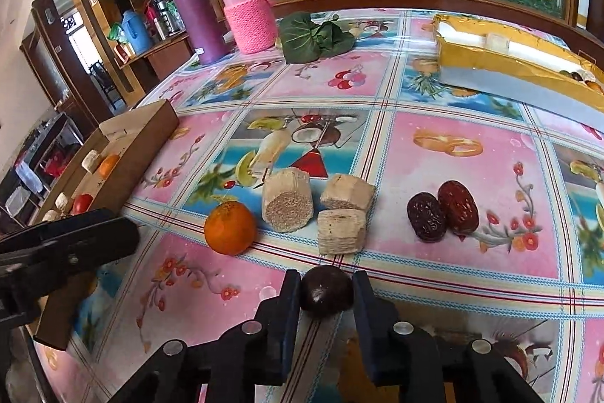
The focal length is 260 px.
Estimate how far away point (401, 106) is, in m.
0.21
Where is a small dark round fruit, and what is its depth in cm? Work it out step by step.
Location: (326, 291)
Opposite edges: (325, 264), (327, 317)
Size in pixels = sqrt((327 - 325)**2 + (317 - 264)**2) = 53 px
Real size ~ 2.5 cm
Depth = focal length * real size / size in pixels = 260 * 2.5 / 53 = 12.3 cm
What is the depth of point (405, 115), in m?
0.20
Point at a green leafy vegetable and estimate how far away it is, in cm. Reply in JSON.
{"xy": [314, 37], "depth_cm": 30.1}
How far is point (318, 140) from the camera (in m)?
0.20
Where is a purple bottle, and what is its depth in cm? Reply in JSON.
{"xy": [198, 18], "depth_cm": 34.8}
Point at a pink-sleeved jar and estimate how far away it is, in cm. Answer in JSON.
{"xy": [246, 16], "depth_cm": 32.5}
